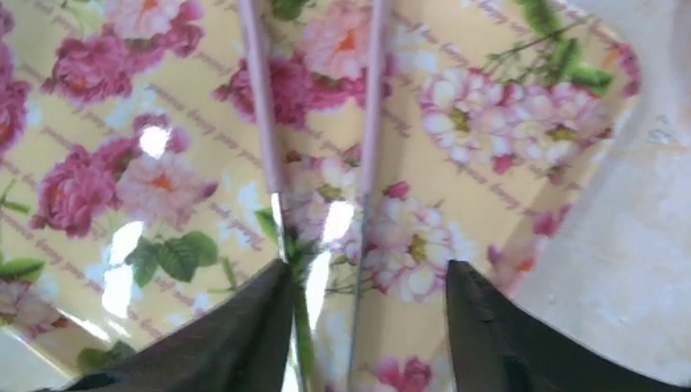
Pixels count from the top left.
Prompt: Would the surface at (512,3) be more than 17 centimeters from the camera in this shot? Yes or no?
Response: yes

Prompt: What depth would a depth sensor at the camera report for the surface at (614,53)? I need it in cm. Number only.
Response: 20.9

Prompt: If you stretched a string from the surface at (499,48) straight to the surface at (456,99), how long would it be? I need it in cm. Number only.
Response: 2.7

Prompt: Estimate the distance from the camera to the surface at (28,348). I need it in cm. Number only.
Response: 22.0

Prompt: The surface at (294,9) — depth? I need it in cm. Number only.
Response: 23.0

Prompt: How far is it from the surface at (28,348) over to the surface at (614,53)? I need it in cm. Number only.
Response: 24.6

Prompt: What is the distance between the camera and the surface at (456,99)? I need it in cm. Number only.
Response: 21.7

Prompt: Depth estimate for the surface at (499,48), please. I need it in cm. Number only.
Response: 21.8

